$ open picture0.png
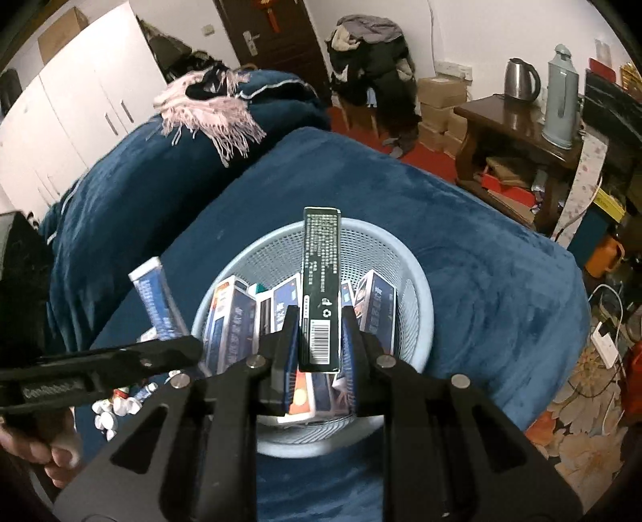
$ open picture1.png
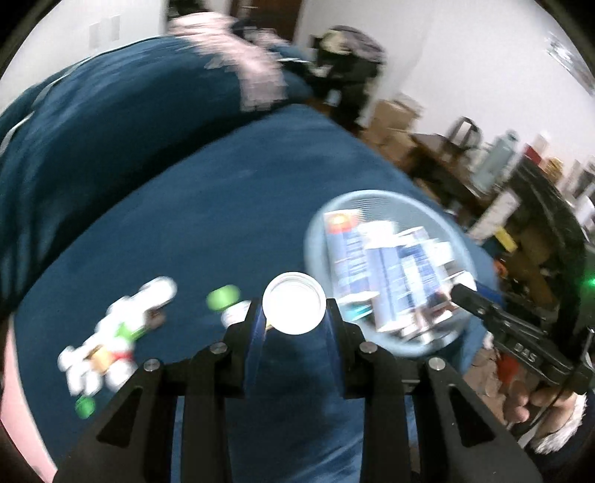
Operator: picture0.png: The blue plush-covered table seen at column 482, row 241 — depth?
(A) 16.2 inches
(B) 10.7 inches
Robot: (B)
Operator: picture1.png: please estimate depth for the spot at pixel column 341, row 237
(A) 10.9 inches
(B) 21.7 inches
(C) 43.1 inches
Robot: (A)
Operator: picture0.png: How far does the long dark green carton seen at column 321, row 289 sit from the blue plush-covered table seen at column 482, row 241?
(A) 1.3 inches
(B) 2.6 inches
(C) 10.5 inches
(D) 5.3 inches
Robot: (C)
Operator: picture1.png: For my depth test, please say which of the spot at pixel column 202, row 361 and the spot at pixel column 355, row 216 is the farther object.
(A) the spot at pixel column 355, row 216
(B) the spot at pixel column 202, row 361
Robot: (A)
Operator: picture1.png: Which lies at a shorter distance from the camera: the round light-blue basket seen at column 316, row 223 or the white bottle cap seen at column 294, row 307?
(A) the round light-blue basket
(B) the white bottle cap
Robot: (B)
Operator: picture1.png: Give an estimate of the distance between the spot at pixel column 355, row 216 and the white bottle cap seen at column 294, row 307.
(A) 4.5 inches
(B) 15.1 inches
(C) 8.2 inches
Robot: (C)
